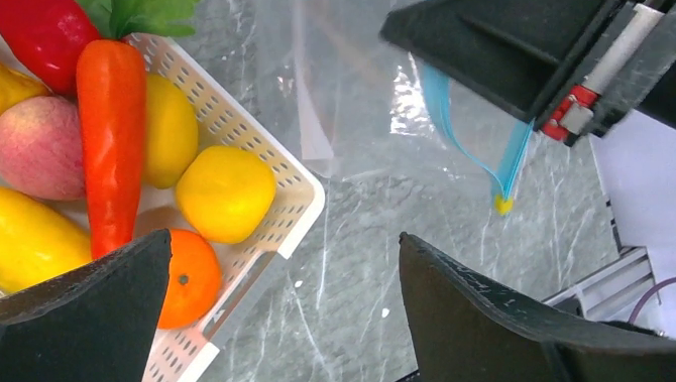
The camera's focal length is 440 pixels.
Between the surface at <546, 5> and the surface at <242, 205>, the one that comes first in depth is the surface at <546, 5>.
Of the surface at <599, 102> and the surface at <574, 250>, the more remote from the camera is the surface at <574, 250>.
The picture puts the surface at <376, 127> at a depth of 48.6 cm.
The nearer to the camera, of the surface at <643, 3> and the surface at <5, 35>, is the surface at <643, 3>.
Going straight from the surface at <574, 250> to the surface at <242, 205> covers 51.4 cm.
